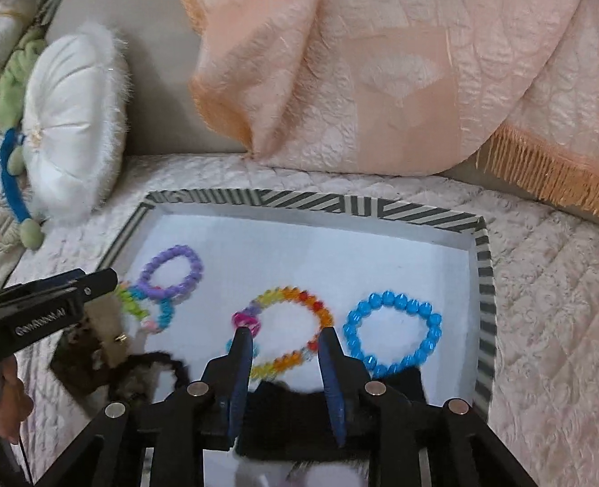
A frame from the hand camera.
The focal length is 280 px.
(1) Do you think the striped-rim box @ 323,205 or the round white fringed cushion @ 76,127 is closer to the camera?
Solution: the striped-rim box
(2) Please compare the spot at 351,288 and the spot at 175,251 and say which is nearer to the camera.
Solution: the spot at 351,288
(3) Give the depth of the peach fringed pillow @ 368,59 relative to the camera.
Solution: 19.9 centimetres
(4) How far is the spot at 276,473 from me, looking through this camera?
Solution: 12.5 centimetres
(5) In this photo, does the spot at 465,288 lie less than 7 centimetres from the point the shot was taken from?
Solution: no
